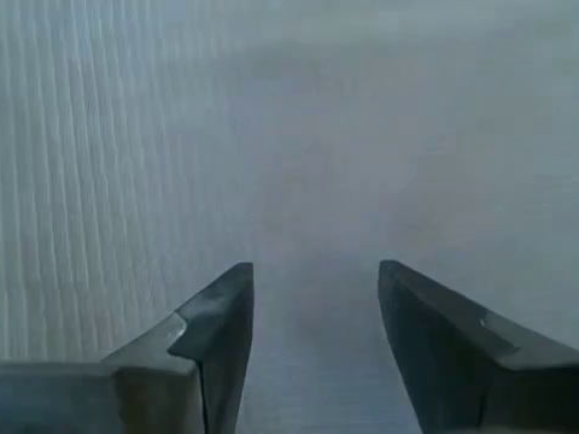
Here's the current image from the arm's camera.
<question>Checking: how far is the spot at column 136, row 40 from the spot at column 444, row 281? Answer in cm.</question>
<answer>13.3 cm</answer>
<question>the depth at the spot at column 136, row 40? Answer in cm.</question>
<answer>13.9 cm</answer>
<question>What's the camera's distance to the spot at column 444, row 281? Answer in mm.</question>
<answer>121 mm</answer>
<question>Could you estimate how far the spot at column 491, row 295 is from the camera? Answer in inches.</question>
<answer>4.7 in</answer>
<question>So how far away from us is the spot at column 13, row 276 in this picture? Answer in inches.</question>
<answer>5.0 in</answer>
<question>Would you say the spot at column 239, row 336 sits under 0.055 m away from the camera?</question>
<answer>no</answer>
